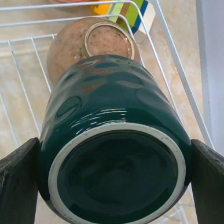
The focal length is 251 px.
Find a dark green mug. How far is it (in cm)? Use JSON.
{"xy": [112, 147], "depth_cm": 11.7}
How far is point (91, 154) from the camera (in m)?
0.115
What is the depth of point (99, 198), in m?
0.125
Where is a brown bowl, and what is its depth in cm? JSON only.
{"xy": [70, 44], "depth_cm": 29.6}
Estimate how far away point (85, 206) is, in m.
0.124
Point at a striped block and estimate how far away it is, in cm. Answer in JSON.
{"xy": [132, 8], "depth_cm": 41.3}
